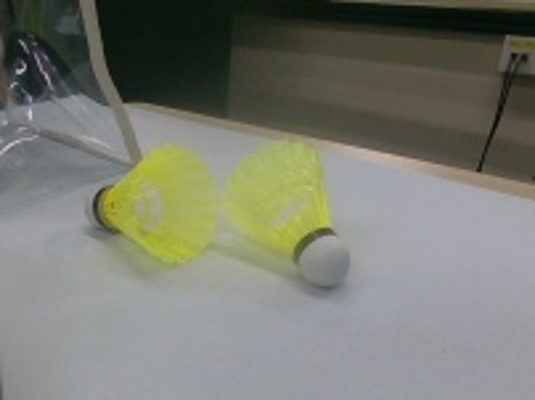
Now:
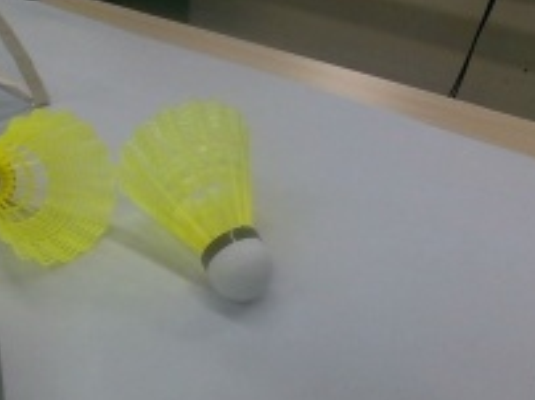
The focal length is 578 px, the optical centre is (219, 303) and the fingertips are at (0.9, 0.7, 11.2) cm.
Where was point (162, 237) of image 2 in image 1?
[255, 249]
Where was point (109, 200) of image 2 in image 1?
[212, 221]
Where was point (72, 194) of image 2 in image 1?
[181, 217]
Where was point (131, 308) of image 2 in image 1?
[236, 291]
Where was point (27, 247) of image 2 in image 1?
[150, 250]
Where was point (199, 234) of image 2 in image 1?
[291, 234]
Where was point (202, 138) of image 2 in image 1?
[290, 165]
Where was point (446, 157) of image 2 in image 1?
[479, 201]
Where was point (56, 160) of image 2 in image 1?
[170, 190]
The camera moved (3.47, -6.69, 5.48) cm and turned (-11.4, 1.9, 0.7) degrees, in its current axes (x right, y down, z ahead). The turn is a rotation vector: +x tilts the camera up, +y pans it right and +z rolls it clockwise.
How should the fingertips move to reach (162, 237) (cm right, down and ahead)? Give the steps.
In image 1: (255, 249)
Lens distortion: small
With the camera's turn undone = (255, 249) rotated by (11.4, -1.9, -0.7) degrees = (235, 129)
Disparity in y = 129 - 237 = -108 px
Pixels from centre = 129 - 303 = -174 px
Depth = (focal length * move down - pixels from centre * move ahead) / disparity = (578 * (-6.69) - (-174) * 5.48) / (-108) = (-3866.82 - (-953.52)) / (-108) = -2913.3 / (-108) = 27.0 cm
Right of the camera = (x - centre x) * depth / focal length = (162 - 219) * 27.0 / 578 = -2.7 cm
Down from the camera = (y - centre y) * depth / focal length = (237 - 303) * 27.0 / 578 = -3.1 cm
From the fingertips = (right, down, depth) - fingertips = (-2.7, -3.1, 27.0) - (0.9, 0.7, 11.2) = (-3.6, -3.8, 15.8) cm
Would the fingertips close on that exact spot? no
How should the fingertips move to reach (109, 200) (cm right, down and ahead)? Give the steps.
In image 1: (212, 221)
Lens distortion: small
With the camera's turn undone = (212, 221) rotated by (11.4, -1.9, -0.7) degrees = (190, 99)
Disparity in y = 99 - 200 = -101 px
Pixels from centre = 99 - 303 = -204 px
Depth = (focal length * move down - pixels from centre * move ahead) / disparity = (578 * (-6.69) - (-204) * 5.48) / (-101) = (-3866.82 - (-1117.92)) / (-101) = -2748.9 / (-101) = 27.2 cm
Right of the camera = (x - centre x) * depth / focal length = (109 - 219) * 27.2 / 578 = -5.2 cm
Down from the camera = (y - centre y) * depth / focal length = (200 - 303) * 27.2 / 578 = -4.8 cm
From the fingertips = (right, down, depth) - fingertips = (-5.2, -4.8, 27.2) - (0.9, 0.7, 11.2) = (-6.1, -5.5, 16.0) cm
Would the fingertips close on that exact spot? no
